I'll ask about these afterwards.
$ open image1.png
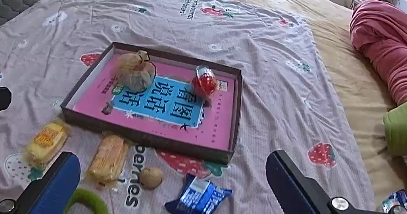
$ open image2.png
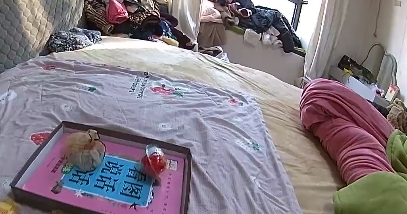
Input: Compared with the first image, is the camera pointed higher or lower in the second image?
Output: higher
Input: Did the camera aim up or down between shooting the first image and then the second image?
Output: up
